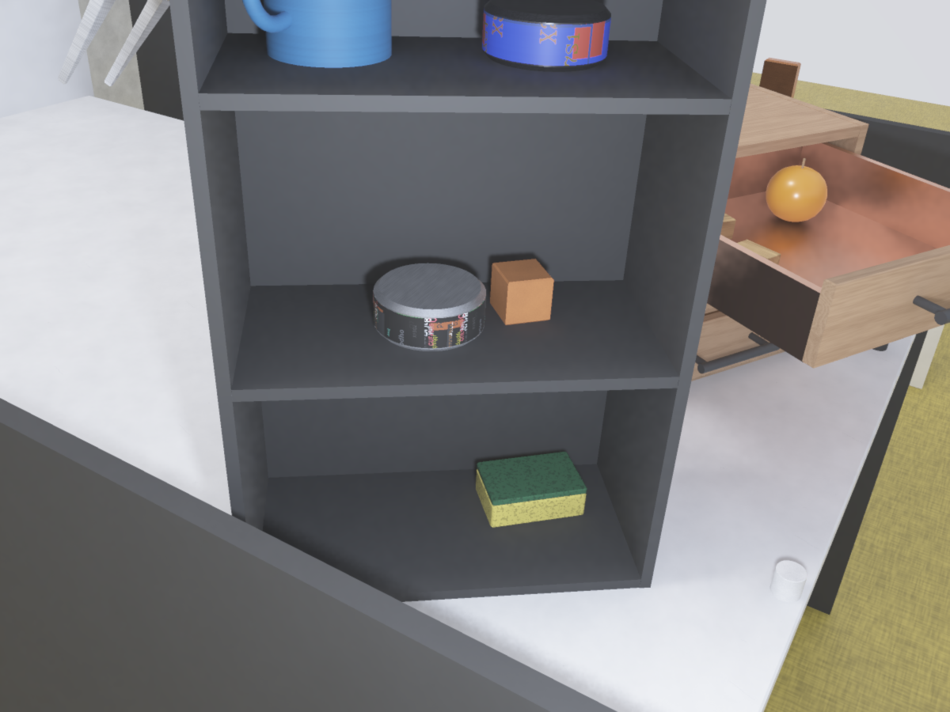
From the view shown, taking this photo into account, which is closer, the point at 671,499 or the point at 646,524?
the point at 646,524

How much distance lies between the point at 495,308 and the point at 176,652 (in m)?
0.361

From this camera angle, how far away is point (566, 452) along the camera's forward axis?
34.77 inches

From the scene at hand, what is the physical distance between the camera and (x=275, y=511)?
2.675 ft

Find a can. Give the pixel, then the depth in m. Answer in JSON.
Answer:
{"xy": [429, 307], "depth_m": 0.660}

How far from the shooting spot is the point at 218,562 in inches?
24.00

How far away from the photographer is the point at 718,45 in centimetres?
57.5

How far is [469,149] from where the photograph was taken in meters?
0.715

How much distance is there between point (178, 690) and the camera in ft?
2.387

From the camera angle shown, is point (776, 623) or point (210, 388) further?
point (210, 388)

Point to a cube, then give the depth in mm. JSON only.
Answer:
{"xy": [521, 291], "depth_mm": 701}

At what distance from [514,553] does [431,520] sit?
82 millimetres

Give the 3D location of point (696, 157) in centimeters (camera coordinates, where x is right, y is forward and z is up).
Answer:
(14.9, 61.7, 13.4)

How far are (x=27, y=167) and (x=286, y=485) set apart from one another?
1.002 meters

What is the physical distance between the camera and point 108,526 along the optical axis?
0.671 m

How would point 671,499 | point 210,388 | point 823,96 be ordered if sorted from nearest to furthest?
point 671,499
point 210,388
point 823,96

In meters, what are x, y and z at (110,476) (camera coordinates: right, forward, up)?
(-0.256, 0.643, -0.085)

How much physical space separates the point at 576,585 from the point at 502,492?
10.3cm

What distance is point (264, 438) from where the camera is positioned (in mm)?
825
